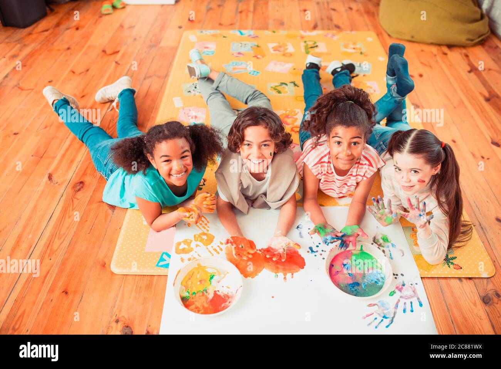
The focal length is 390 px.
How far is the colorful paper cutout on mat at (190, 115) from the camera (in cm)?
210.7
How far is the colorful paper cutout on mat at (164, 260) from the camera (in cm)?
147.2
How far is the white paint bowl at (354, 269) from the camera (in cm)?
142.6
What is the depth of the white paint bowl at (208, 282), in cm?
138.4
